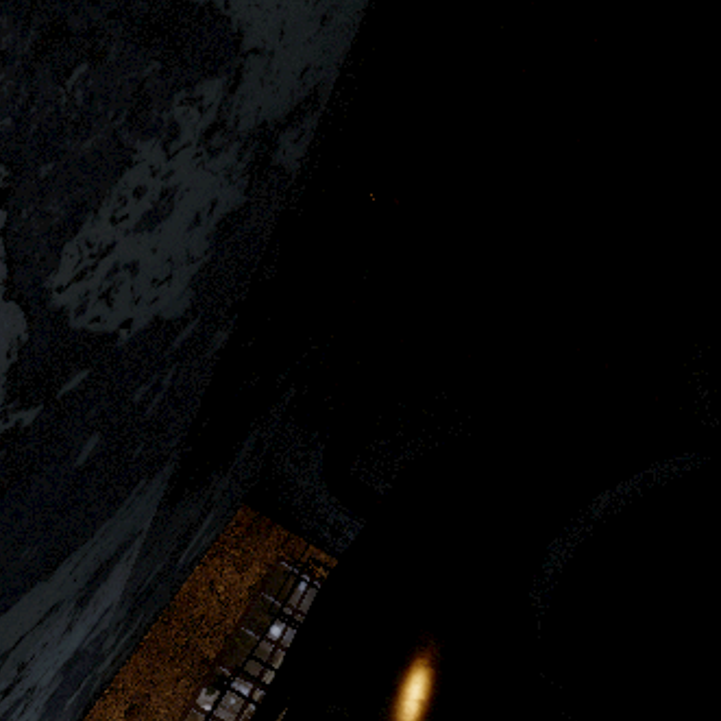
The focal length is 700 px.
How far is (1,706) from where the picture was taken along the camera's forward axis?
25.6ft

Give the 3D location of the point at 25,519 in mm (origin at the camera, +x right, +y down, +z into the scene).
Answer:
(-2472, 1210, 5280)

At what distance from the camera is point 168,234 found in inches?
189

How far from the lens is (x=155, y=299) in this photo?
5241 mm

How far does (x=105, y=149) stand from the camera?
3531mm

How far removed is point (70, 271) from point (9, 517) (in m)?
2.14

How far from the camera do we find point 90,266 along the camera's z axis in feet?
13.3

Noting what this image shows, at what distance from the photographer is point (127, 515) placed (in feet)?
27.1

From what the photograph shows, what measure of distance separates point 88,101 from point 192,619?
17551 millimetres

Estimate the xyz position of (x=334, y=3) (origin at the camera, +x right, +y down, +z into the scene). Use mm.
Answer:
(-163, -2531, 5240)

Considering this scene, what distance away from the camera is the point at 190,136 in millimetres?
4295

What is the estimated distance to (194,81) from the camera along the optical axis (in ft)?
13.1

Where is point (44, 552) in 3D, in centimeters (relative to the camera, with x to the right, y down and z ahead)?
(-273, 170, 615)

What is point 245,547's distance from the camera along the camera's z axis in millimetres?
20862
